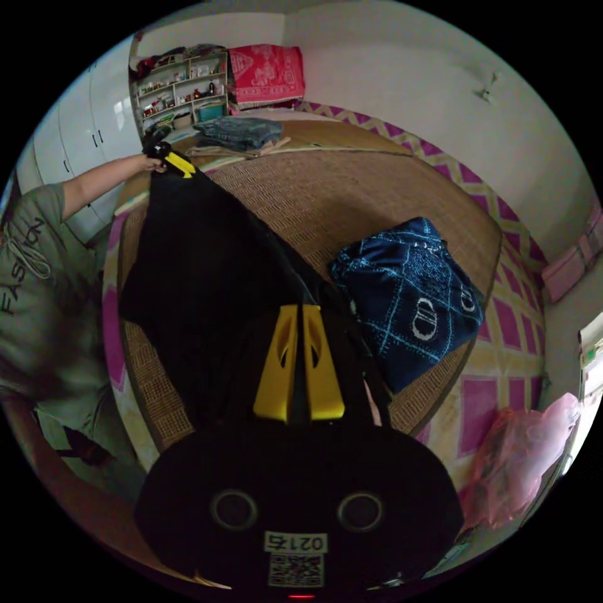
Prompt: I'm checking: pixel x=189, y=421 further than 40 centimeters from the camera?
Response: No.

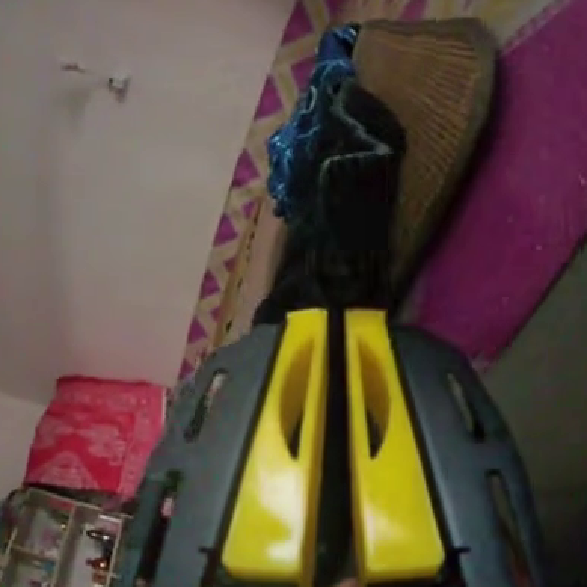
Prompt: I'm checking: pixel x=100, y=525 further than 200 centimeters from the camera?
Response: Yes.

